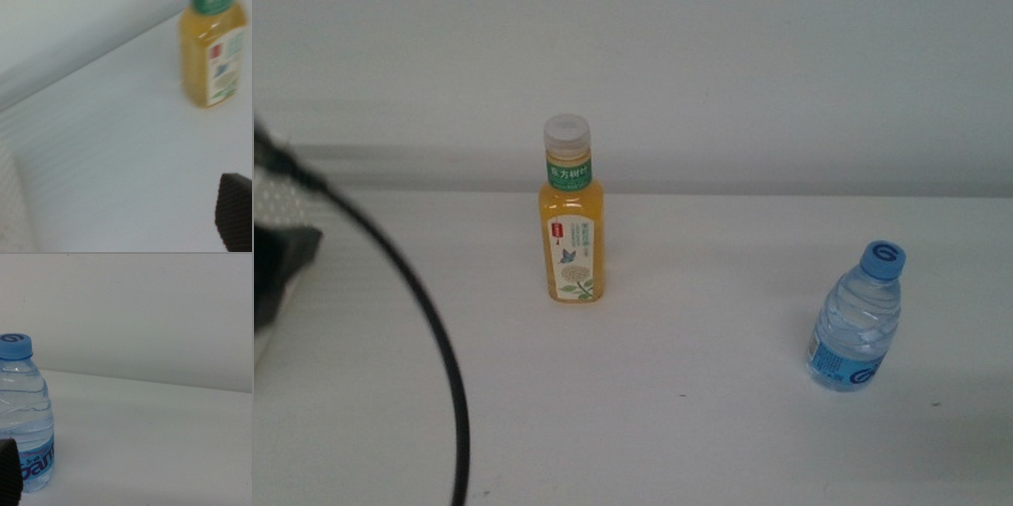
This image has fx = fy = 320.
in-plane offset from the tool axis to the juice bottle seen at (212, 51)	right: 14.0 centimetres, up: 1.8 centimetres
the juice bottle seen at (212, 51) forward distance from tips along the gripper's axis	24.7 centimetres
